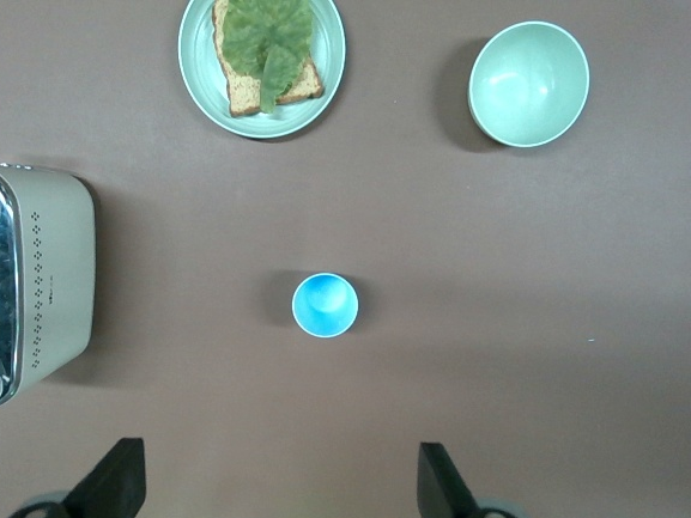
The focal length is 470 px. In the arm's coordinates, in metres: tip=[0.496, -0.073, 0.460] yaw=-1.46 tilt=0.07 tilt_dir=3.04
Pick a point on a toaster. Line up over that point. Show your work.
Toaster: pixel (11, 226)
Spot straight below the gripper: (308, 286)
Offset right in the picture ≈ -0.279 m
Offset up in the picture ≈ 0.087 m
Picture right, in the arm's axes = (cos(yaw), sin(yaw)) = (cos(-1.46), sin(-1.46)) = (0.111, -0.994)
Picture up, in the arm's axes = (-sin(yaw), cos(yaw)) = (0.994, 0.111)
Move = offset right * picture right + offset up * picture up = -0.279 * (0.111, -0.994) + 0.087 * (0.994, 0.111) = (0.056, 0.287) m
Target = tip + move = (0.496, -0.073) + (0.056, 0.287) = (0.552, 0.214) m
Distance to move = sqrt(0.056^2 + 0.287^2) = 0.292 m
Lined up to begin with (within 0.02 m)? 0.292 >= 0.02, so no
